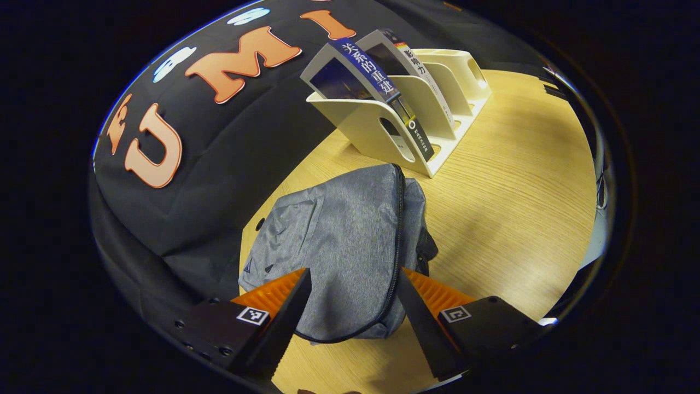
the cream bookshelf at pixel (x=373, y=133) compared to the blue book at pixel (x=377, y=77), nearer: blue book
the point at (x=262, y=232) observed depth (cm): 43
Distance (the point at (x=262, y=232), the cream bookshelf at pixel (x=373, y=133)) (cm): 39
